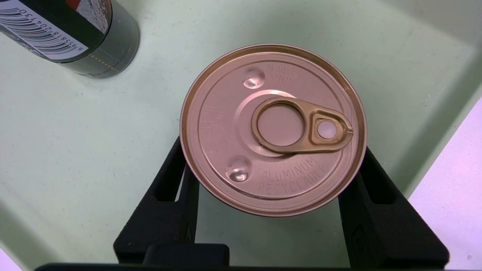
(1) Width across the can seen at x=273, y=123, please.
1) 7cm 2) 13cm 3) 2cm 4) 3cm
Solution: 1)
